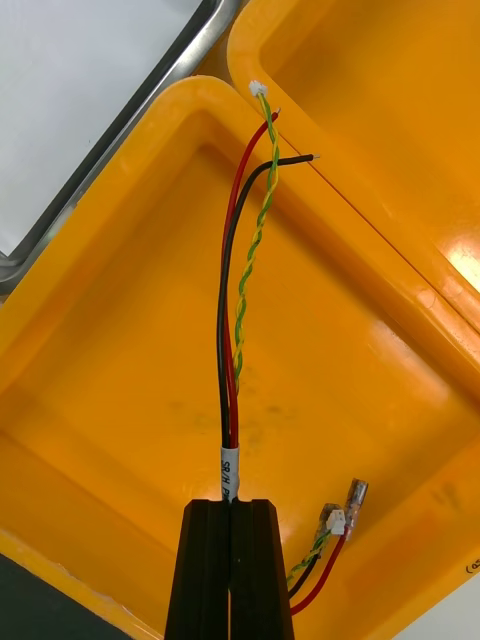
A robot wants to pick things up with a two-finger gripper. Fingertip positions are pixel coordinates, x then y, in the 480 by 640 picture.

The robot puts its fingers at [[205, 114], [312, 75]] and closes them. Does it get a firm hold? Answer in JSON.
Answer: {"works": true}

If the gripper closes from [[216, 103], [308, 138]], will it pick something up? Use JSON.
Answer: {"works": true}

